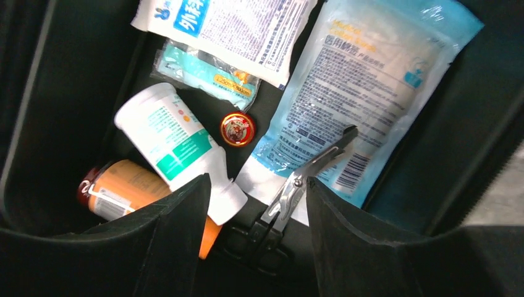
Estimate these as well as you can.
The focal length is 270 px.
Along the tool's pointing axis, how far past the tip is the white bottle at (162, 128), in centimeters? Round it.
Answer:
3 cm along the approach axis.
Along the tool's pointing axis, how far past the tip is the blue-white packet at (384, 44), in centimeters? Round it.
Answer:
8 cm along the approach axis.
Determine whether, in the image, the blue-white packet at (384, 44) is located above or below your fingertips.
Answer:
The blue-white packet at (384, 44) appears above the fingertips in the image.
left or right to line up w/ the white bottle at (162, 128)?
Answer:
Looks like left.
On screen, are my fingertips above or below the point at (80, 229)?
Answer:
The fingertips appear above the point at (80, 229) in the image.
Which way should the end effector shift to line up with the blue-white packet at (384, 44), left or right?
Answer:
Confirmed: right.
